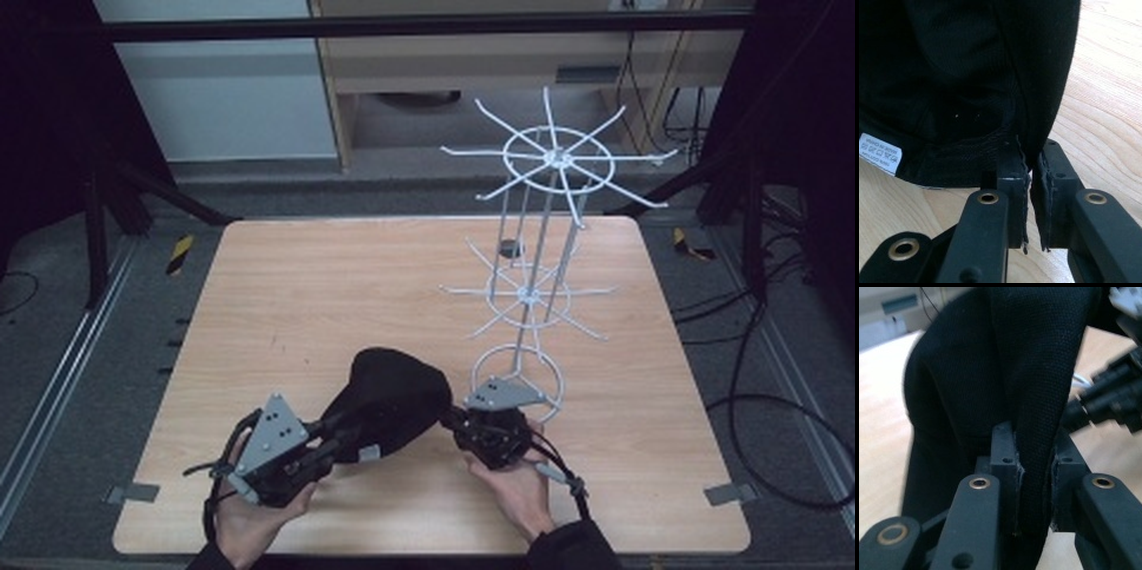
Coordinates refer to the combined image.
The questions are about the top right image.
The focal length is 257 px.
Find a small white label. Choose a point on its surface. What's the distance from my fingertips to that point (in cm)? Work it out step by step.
Where the fingertips would meet: pixel (1023, 156), depth ≈ 11.2 cm
Small white label: pixel (878, 153), depth ≈ 16.6 cm
Forward = object depth − fingertip depth = 16.6 − 11.2 = 5.4 cm
Right of the fingertips ≈ -9.0 cm
Down from the fingertips ≈ 0.2 cm
Total distance = √(forward² + right² + down²) = √(5.4² + (-9.0)² + 0.2²) = 10.5 cm
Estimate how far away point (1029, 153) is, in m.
0.10
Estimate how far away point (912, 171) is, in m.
0.17
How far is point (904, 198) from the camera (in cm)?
16.8
